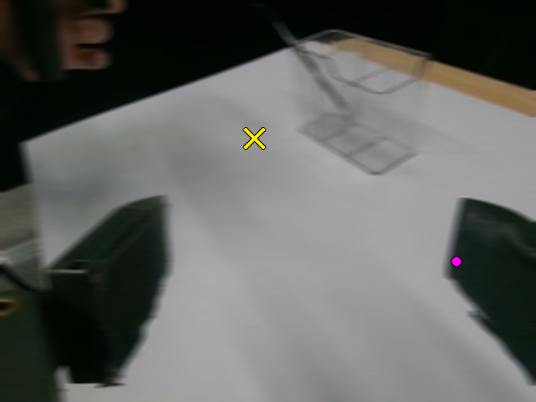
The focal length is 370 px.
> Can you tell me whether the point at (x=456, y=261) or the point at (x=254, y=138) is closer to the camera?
The point at (x=456, y=261).
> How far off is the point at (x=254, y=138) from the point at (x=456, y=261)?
368 mm.
